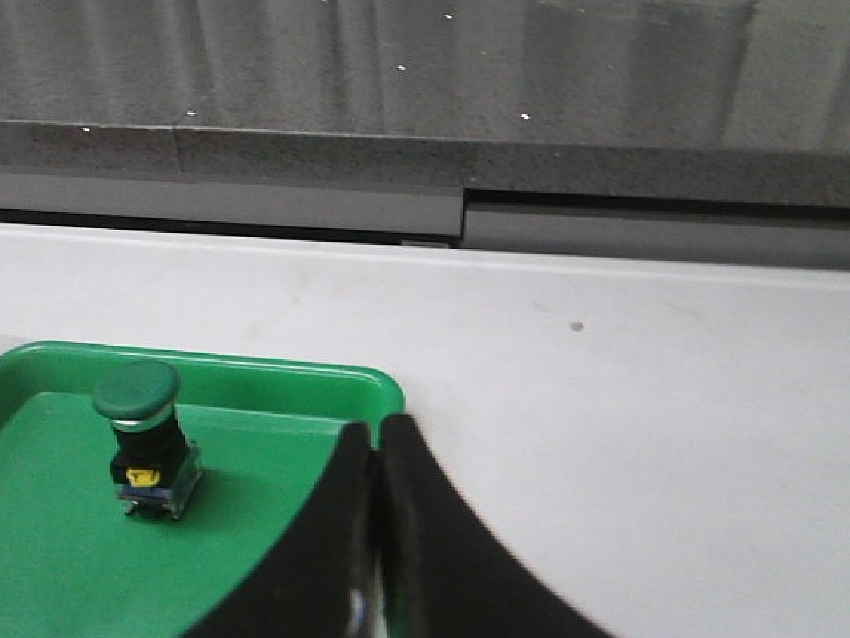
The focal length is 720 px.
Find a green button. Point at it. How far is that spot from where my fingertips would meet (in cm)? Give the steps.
Where the fingertips would meet: at (385, 474), depth ≈ 11.7 cm
Green button: at (135, 389), depth ≈ 33.5 cm
Forward = object depth - fingertip depth = 33.5 - 11.7 = 21.8 cm
Right of the fingertips ≈ -11.4 cm
Down from the fingertips ≈ 2.0 cm
Straight-line distance = √(forward² + right² + down²) = √(21.8² + (-11.4)² + 2.0²) = 24.7 cm
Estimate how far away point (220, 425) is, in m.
0.426
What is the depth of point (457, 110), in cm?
56.3
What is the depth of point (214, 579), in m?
0.339
